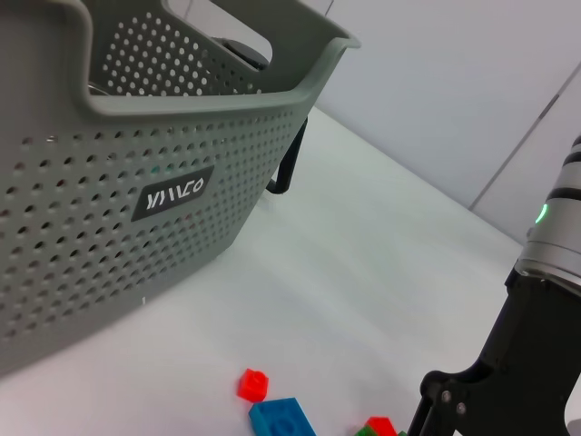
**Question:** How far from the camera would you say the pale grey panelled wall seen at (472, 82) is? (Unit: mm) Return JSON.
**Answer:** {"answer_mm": 867}

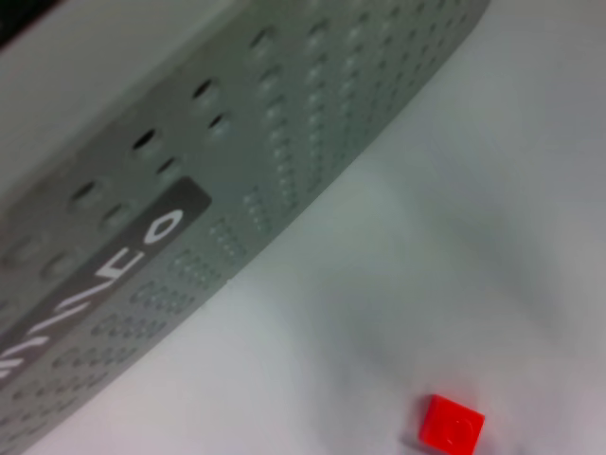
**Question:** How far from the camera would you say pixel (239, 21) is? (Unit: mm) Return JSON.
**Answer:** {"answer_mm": 68}

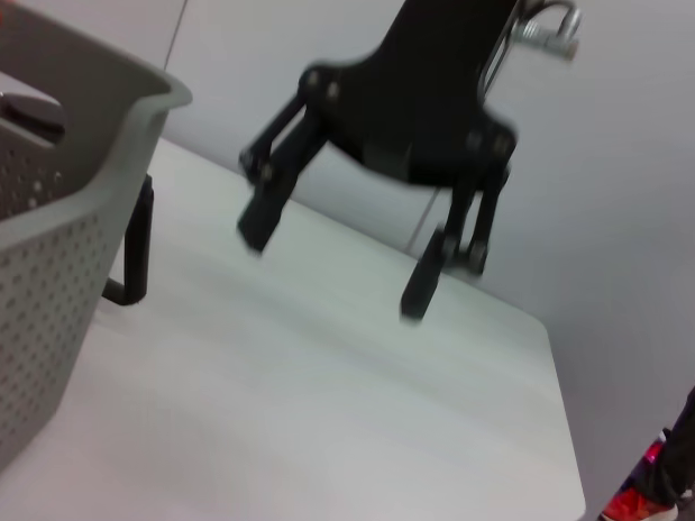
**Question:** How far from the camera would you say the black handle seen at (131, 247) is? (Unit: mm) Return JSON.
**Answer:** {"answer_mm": 438}

